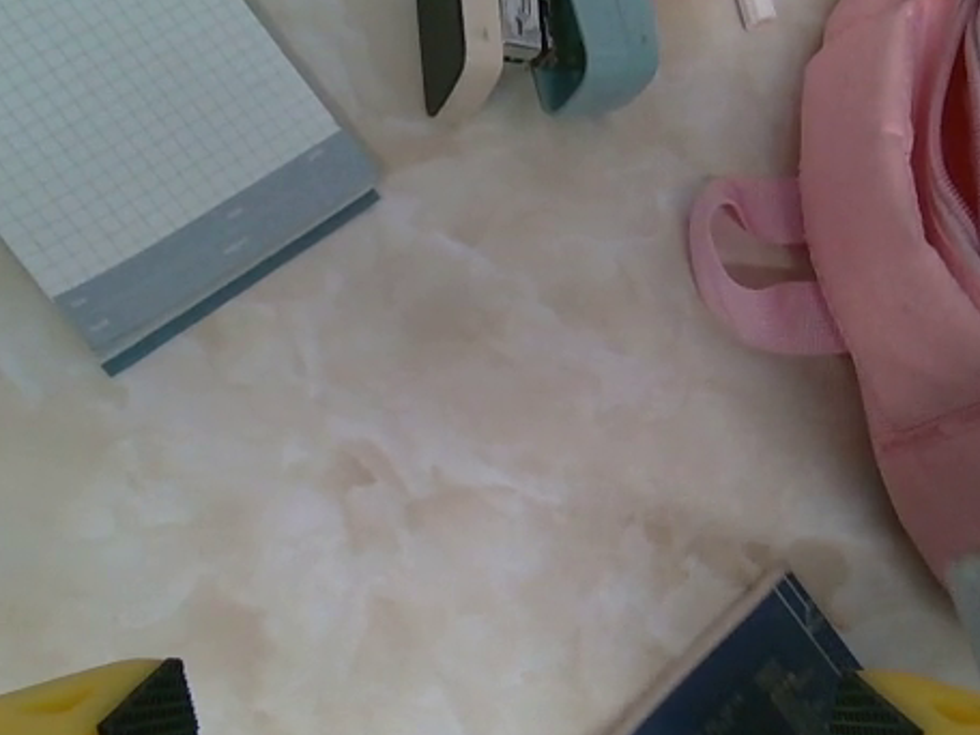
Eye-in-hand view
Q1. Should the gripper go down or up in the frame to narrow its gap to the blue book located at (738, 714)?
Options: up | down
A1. down

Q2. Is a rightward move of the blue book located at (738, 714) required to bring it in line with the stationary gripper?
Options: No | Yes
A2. No

